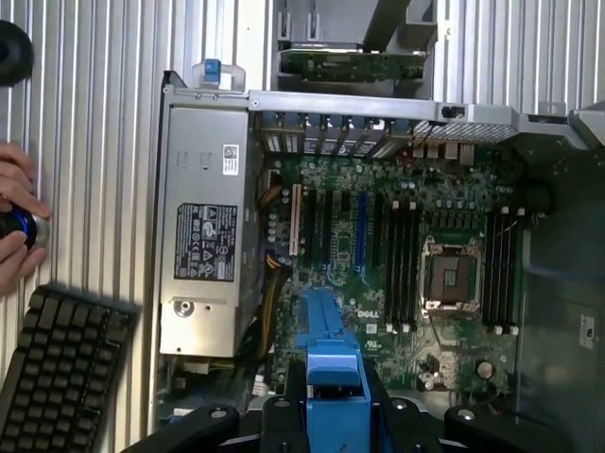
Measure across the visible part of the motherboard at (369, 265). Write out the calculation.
Actual size ≈ 30.4 cm
Edge pixels: (274, 264), (516, 269)
Apparent size = sqrt((516 - 274)^2 + (269 - 264)^2) = 242 px
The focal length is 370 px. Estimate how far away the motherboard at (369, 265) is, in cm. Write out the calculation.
Depth = focal length * actual size / apparent size = 370 * 30.4 / 242 = 46.5 cm
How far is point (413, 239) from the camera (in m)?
0.464
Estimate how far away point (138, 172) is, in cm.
47.9
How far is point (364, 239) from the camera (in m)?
0.463
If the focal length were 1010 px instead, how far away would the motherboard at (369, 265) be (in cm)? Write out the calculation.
Depth = focal length * actual size / apparent size = 1010 * 30.4 / 242 = 126.9 cm
